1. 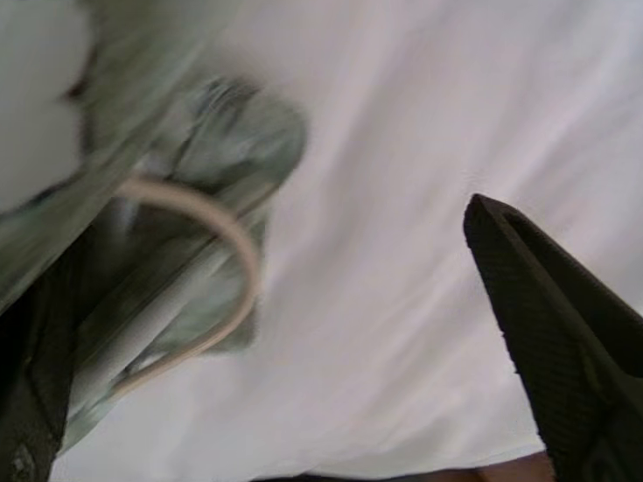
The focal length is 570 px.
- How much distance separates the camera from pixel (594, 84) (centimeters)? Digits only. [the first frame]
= 14.2
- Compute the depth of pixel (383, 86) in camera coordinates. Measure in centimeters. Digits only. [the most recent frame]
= 12.3
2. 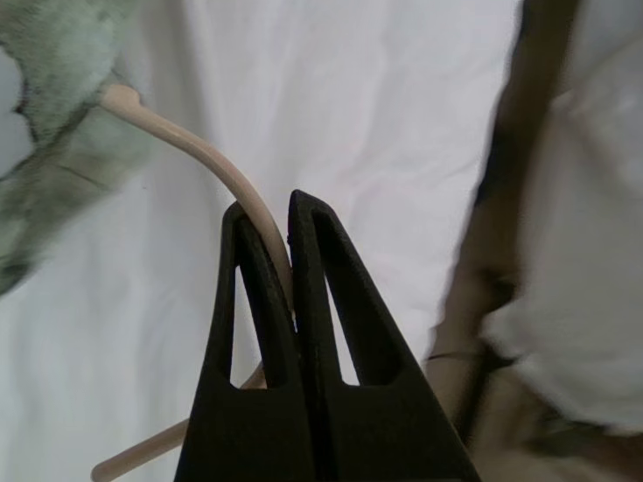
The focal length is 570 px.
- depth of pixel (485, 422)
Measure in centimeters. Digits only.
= 164.9
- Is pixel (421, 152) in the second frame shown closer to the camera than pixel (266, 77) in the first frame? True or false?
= false
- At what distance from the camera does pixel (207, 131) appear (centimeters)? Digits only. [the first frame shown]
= 11.6
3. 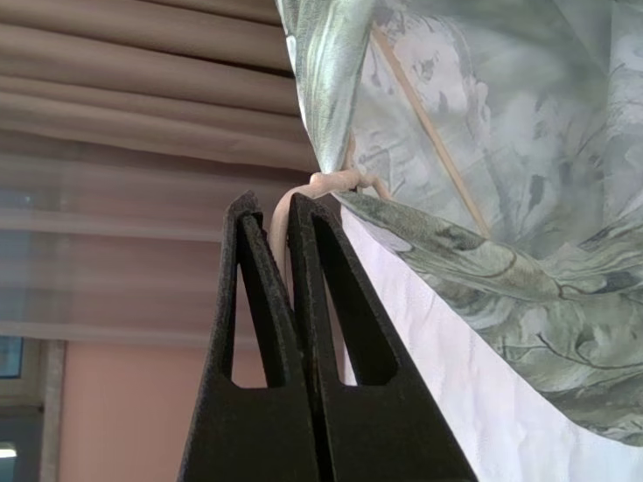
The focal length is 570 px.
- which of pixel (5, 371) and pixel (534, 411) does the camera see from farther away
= pixel (5, 371)
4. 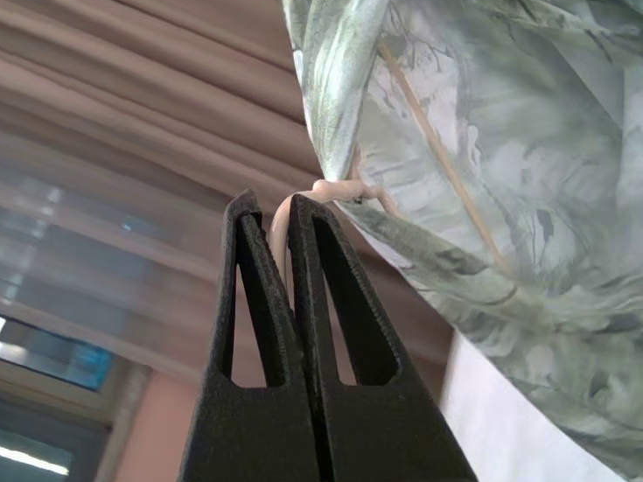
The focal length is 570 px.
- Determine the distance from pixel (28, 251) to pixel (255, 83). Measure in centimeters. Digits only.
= 73.3
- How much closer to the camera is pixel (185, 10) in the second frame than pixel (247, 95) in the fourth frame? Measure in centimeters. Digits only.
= 123.0
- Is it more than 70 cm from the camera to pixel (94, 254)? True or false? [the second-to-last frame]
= true
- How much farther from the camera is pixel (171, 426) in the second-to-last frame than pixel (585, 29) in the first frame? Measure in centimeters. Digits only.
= 126.0
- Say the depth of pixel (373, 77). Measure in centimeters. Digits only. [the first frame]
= 12.0
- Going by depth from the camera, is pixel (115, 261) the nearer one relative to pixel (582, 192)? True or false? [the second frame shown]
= true
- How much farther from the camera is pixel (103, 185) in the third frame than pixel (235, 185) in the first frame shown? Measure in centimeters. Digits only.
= 130.5
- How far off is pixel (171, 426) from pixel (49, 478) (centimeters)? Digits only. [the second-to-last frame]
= 30.5
